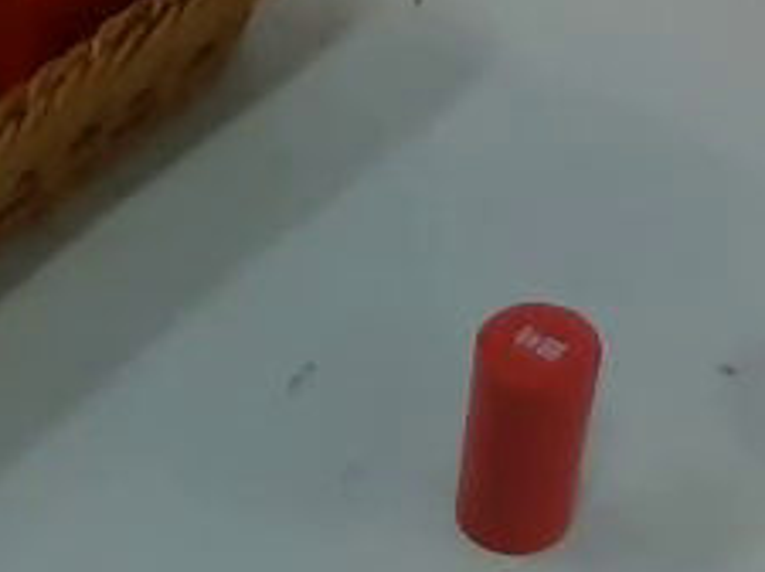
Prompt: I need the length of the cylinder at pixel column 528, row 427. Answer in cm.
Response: 6.4 centimetres

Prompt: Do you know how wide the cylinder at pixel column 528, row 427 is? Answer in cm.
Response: 2.8 centimetres

